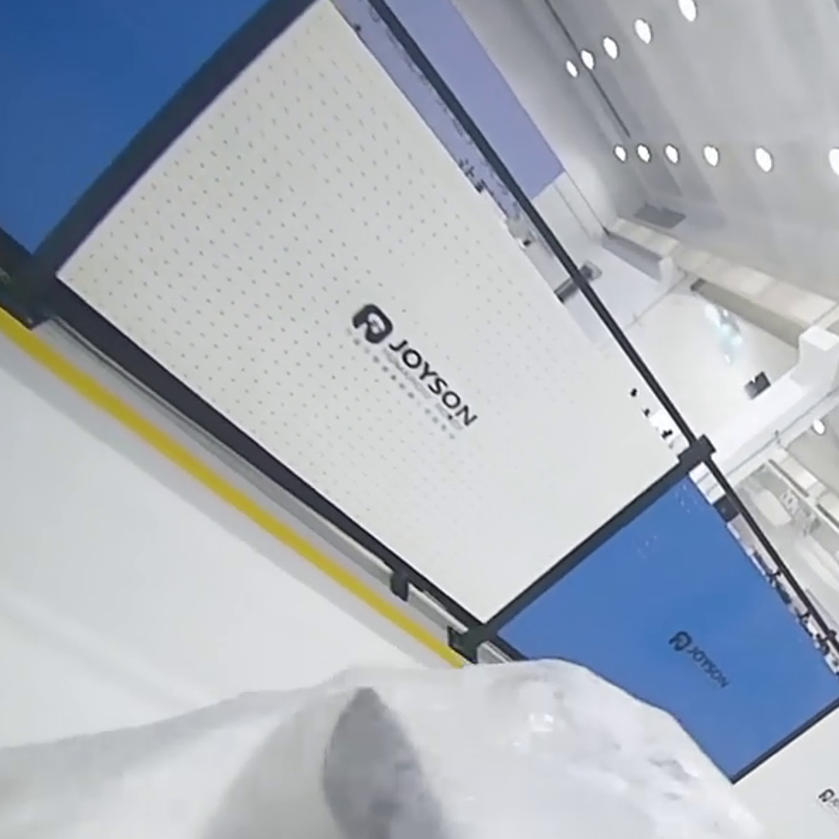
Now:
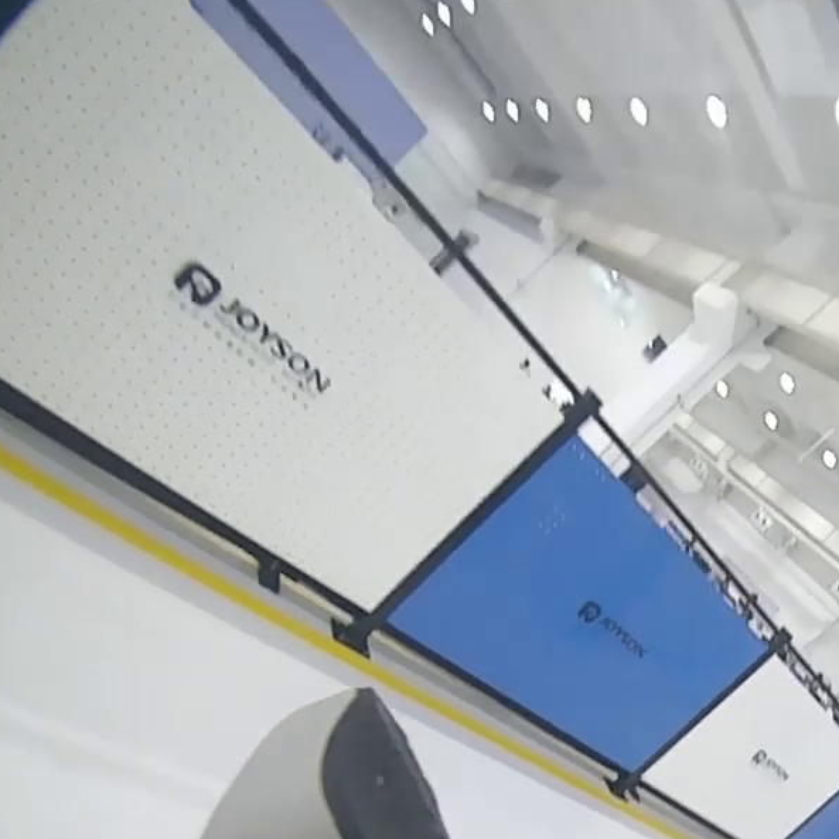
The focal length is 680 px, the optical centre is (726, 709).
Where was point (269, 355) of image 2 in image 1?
[426, 390]
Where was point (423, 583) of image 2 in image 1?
[534, 601]
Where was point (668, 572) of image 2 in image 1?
[755, 604]
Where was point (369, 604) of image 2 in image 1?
[484, 617]
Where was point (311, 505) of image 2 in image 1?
[443, 523]
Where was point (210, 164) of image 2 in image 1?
[392, 218]
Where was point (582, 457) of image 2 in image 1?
[684, 490]
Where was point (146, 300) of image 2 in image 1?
[326, 334]
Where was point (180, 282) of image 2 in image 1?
[357, 321]
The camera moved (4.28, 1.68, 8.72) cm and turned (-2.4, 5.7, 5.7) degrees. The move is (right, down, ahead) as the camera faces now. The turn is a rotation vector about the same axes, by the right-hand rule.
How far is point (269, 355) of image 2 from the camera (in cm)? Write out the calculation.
In image 1: (426, 390)
Lens distortion: too large to triangulate
Depth ≈ 172.5 cm
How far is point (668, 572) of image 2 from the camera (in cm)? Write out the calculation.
In image 1: (755, 604)
Lens distortion: small
With the camera's turn undone = (755, 604) rotated by (2.4, -5.7, -5.7) degrees = (675, 575)
Shift in x = 675 - 668 = 7 px, too small to triangulate
Depth ≈ 276.9 cm
